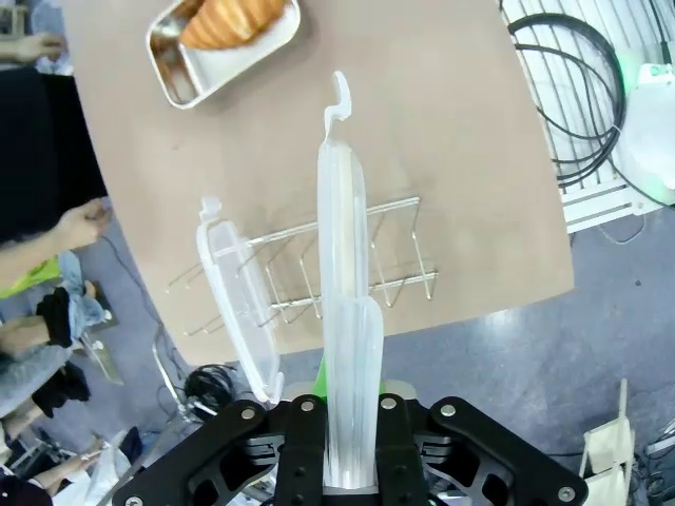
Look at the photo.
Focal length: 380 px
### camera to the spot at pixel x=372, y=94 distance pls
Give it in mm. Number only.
383

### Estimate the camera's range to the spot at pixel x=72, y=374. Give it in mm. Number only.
2328

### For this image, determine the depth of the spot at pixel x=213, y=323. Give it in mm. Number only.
549

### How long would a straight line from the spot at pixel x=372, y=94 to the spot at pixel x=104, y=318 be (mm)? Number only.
2143

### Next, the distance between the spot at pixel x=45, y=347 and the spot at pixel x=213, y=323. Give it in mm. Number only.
2217

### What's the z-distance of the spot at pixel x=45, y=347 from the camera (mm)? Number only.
1895

